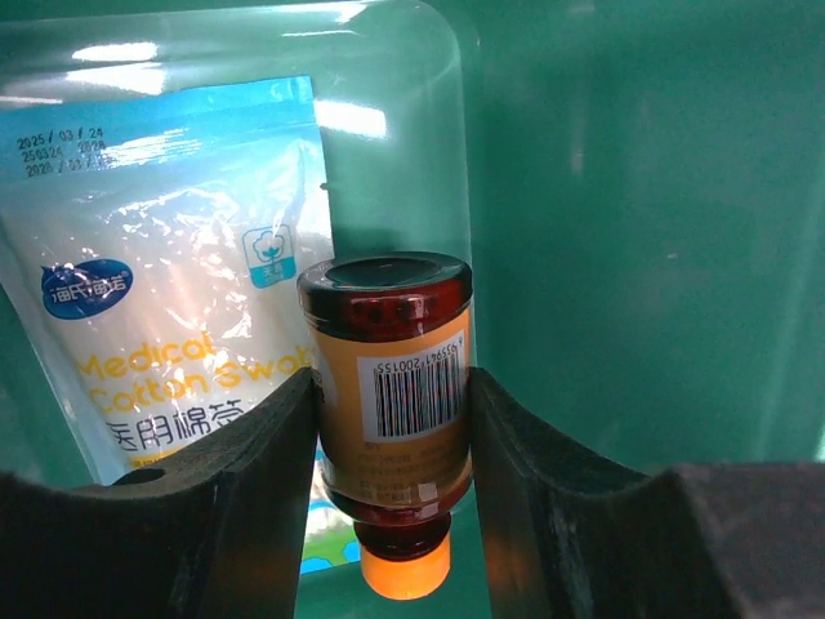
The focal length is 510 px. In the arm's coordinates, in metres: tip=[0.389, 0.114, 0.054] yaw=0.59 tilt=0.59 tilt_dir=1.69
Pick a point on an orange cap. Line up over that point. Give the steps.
Orange cap: at (414, 579)
Where the gripper would land: (395, 379)
Error right in the picture: about -0.001 m
Error up in the picture: about -0.054 m
Picture right, in the arm's axes = (cos(yaw), sin(yaw)) = (cos(0.59), sin(0.59)) = (0.831, 0.556)
Picture up, in the arm's axes = (-sin(yaw), cos(yaw)) = (-0.556, 0.831)
Move = error right * picture right + error up * picture up = -0.001 * (0.831, 0.556) + (-0.054) * (-0.556, 0.831) = (0.029, -0.045) m
Goal = tip + move = (0.389, 0.114) + (0.029, -0.045) = (0.418, 0.069) m
Distance to move = sqrt(0.029^2 + (-0.045)^2) = 0.054 m
Lined up already (within 0.02 m)? 0.054 >= 0.02, so no
